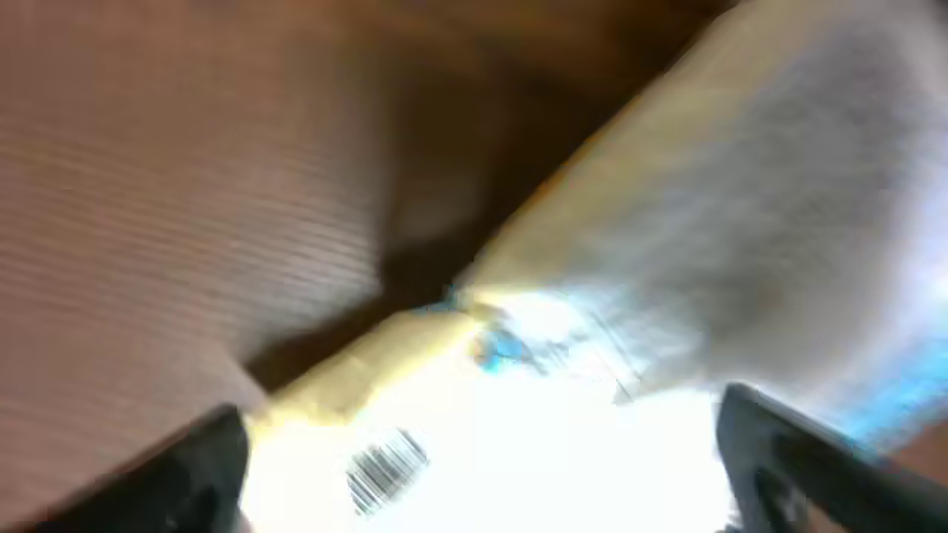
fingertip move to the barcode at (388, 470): Left: 22 mm, down: 32 mm and forward: 22 mm
